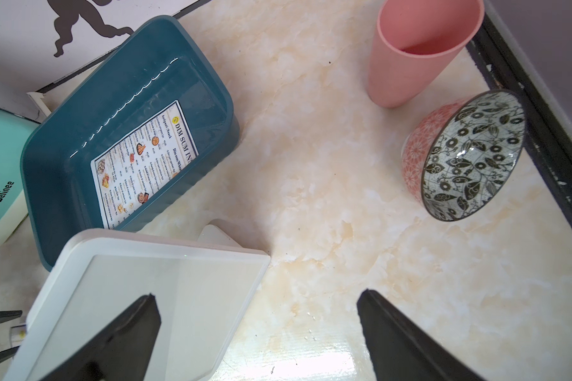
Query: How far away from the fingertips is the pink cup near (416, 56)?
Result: My estimate: 0.225 m.
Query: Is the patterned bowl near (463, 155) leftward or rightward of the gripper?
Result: Easy: right.
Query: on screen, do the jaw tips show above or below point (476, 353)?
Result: The jaw tips appear above point (476, 353) in the image.
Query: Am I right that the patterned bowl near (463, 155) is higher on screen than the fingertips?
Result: Yes.
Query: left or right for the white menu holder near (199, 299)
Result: For the white menu holder near (199, 299), it's left.
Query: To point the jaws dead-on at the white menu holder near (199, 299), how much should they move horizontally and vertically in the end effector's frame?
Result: Move the gripper 0.056 m left and 0.093 m down.
